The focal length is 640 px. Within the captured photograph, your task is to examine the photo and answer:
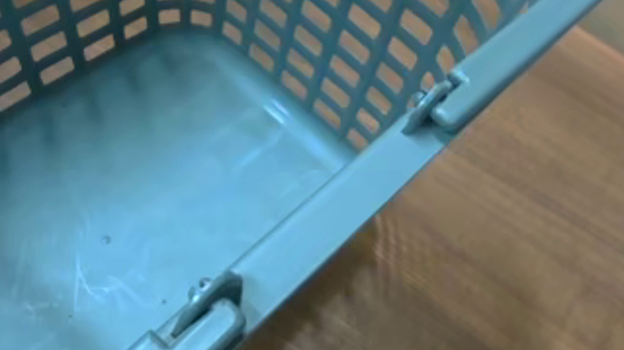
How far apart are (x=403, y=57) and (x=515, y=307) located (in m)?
0.215

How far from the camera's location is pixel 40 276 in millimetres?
407

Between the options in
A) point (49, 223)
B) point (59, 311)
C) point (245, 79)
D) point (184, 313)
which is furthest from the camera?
point (245, 79)

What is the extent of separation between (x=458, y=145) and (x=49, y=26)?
1.106 feet

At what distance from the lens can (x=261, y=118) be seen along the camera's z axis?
0.500 meters

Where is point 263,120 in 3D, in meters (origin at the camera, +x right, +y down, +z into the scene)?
(-0.037, -0.042, 0.499)

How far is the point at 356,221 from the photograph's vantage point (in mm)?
184

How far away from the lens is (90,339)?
1.293ft

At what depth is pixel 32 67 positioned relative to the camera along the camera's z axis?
1.439 ft

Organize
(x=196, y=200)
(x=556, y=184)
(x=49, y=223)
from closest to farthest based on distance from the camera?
(x=49, y=223) → (x=196, y=200) → (x=556, y=184)

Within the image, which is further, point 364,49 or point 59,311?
point 364,49

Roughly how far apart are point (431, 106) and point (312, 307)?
0.286 meters

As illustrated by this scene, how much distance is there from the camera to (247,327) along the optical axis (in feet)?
0.528

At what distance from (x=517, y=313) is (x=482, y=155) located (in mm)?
148

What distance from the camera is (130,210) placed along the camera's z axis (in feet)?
1.448

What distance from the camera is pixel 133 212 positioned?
1.447ft

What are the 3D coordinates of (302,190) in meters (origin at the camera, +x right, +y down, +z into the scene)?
(-0.007, 0.012, 0.474)

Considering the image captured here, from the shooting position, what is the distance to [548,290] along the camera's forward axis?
49.7cm

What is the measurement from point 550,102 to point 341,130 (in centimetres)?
24.8

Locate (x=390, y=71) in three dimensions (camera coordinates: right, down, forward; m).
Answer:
(0.053, -0.069, 0.428)

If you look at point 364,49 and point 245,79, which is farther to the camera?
point 245,79

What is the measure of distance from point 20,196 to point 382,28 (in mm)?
263

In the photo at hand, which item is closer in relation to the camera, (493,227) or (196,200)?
(196,200)
